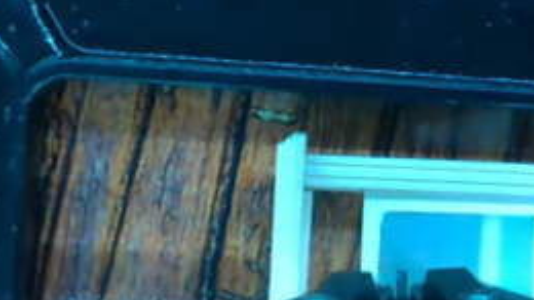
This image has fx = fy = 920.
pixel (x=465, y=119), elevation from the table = 0 inches.
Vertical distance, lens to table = 11 inches.
